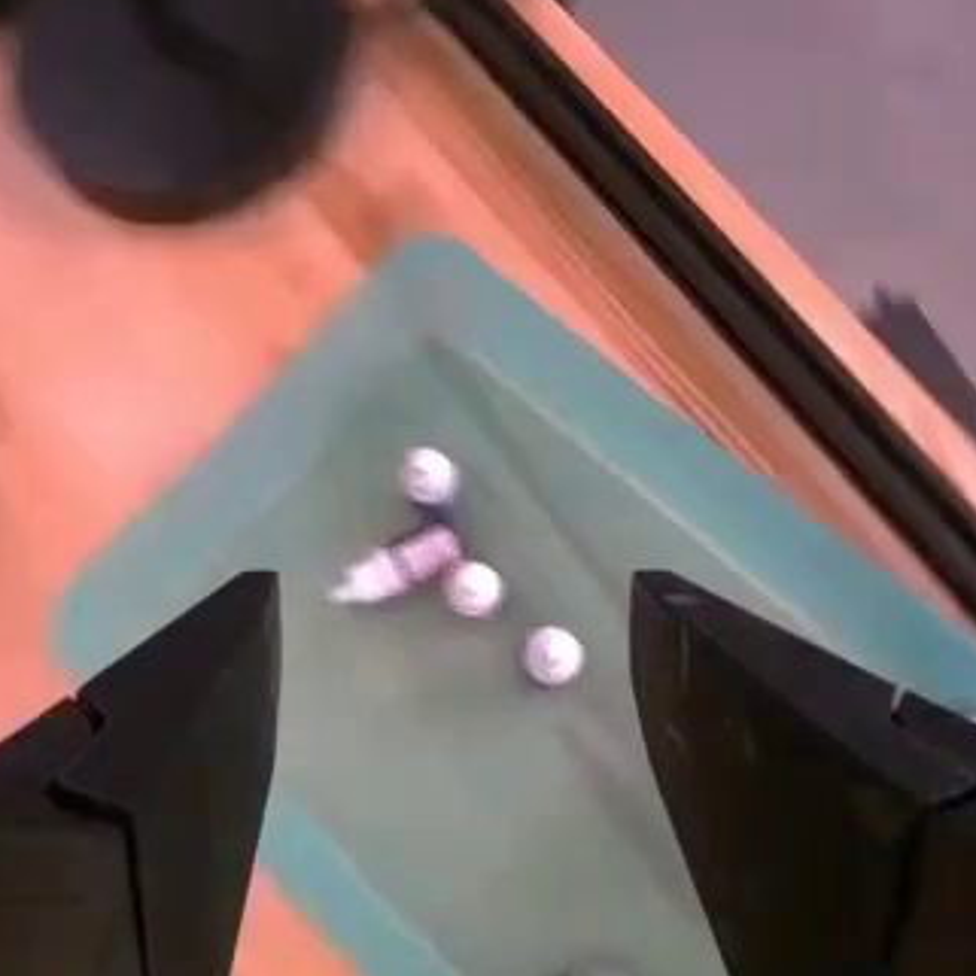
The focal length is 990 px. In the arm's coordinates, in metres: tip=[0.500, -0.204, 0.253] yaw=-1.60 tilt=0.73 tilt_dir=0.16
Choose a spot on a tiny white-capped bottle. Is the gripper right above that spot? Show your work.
Tiny white-capped bottle: pixel (427, 548)
Going straight down, the gripper lands at: (513, 743)
Offset right in the image ≈ -0.027 m
Offset up in the image ≈ 0.065 m
Image right, in the arm's axes = (cos(yaw), sin(yaw)) = (cos(-1.60), sin(-1.60)) = (-0.029, -1.000)
Image up, in the arm's axes = (-sin(yaw), cos(yaw)) = (1.000, -0.029)
Move = offset right × image right + offset up × image up = -0.027 × (-0.029, -1.000) + 0.065 × (1.000, -0.029) = (0.066, 0.025) m
Target = tip + move = (0.500, -0.204) + (0.066, 0.025) = (0.566, -0.179) m
Distance to move = √(0.066² + 0.025²) = 0.071 m
Lined up (within 0.02 m)? 0.071 ≥ 0.02, so no
